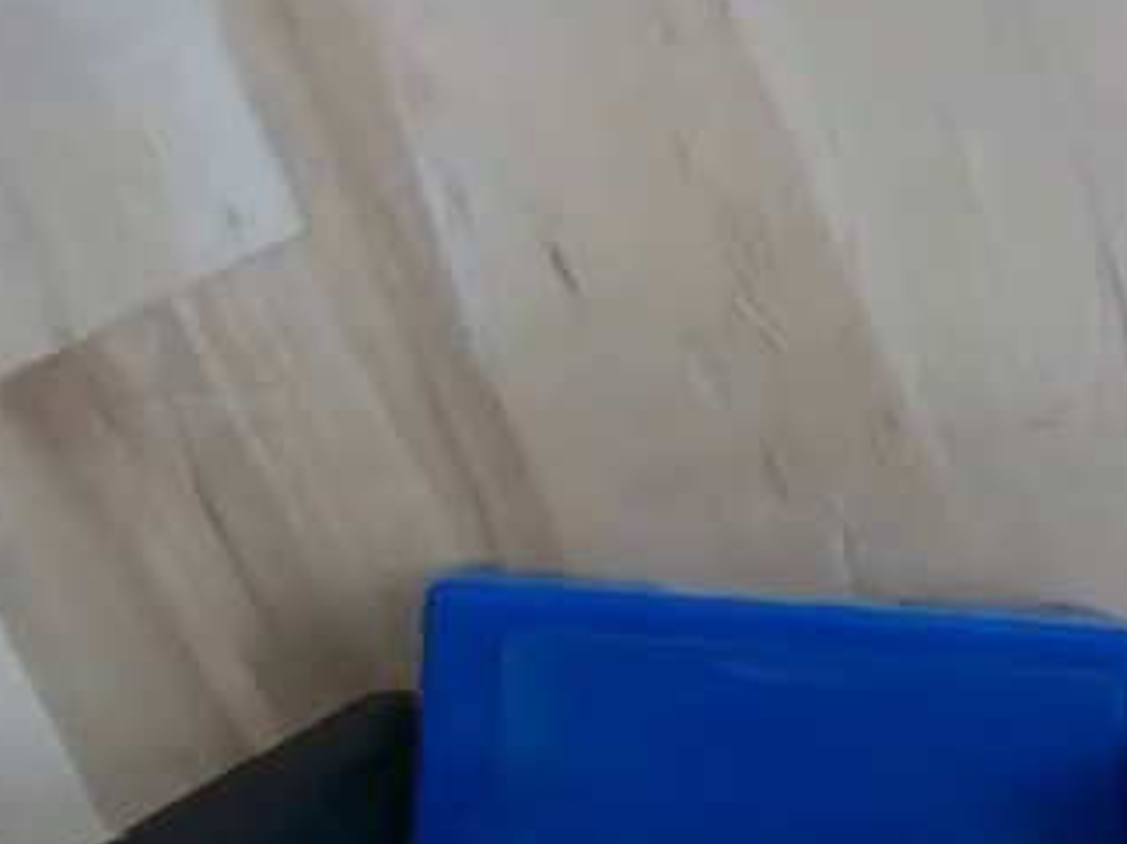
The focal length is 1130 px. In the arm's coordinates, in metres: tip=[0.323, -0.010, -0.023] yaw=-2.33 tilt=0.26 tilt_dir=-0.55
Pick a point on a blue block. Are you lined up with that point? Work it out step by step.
Blue block: at (778, 800)
Where the gripper would land: (779, 726)
Error right in the picture ≈ -0.001 m
Error up in the picture ≈ 0.001 m
Picture right, in the arm's axes = (cos(yaw), sin(yaw)) = (cos(-2.33), sin(-2.33)) = (-0.688, -0.725)
Picture up, in the arm's axes = (-sin(yaw), cos(yaw)) = (0.725, -0.688)
Move = error right · picture right + error up · picture up = -0.001 · (-0.688, -0.725) + 0.001 · (0.725, -0.688) = (0.001, 0.000) m
Target = tip + move = (0.323, -0.010) + (0.001, 0.000) = (0.324, -0.010) m
Length of the move = √(0.001² + 0.000²) = 0.001 m
Lined up (within 0.02 m)? 0.001 < 0.02, so yes
